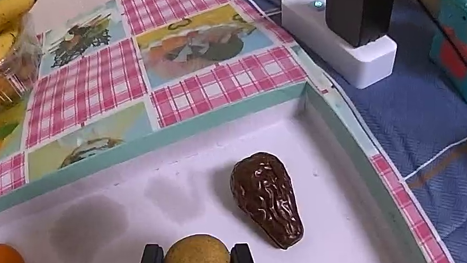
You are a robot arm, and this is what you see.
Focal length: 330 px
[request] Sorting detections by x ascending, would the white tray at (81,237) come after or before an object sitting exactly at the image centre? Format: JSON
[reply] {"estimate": "before"}
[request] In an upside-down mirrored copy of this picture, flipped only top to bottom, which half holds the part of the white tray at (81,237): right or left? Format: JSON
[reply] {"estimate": "left"}
